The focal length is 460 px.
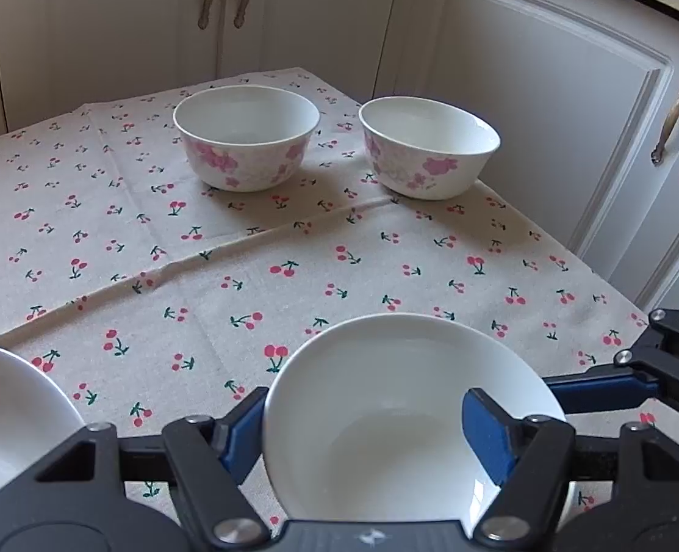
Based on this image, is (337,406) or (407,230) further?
(407,230)

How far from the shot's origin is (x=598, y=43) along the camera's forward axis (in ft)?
1.802

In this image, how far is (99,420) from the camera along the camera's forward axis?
186 millimetres

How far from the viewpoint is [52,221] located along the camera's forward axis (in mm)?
283

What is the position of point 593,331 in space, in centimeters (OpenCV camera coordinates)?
(16.9, 3.6, 26.7)

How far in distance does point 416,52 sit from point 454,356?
850mm

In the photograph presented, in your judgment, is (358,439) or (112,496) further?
(358,439)

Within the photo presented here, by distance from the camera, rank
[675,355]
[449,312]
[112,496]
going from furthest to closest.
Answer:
[449,312], [675,355], [112,496]

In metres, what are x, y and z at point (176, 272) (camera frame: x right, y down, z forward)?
(-0.097, -0.002, 0.260)

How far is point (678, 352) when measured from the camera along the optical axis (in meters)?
0.142

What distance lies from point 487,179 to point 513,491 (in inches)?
32.88

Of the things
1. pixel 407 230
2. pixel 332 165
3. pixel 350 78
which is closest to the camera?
pixel 407 230

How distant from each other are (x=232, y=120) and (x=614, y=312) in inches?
13.17

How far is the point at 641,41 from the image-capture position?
490mm

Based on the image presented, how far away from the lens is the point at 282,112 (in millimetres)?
357

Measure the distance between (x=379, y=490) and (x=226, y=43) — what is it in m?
0.768

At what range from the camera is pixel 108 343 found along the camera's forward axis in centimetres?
21.8

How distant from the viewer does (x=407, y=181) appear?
32.4cm

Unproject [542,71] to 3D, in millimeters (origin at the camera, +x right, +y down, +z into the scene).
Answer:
(333, -345, 650)

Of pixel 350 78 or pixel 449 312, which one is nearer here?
pixel 449 312

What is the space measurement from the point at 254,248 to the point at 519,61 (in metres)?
0.638

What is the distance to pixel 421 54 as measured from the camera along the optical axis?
33.31 inches

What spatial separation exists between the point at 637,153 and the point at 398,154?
49.4cm
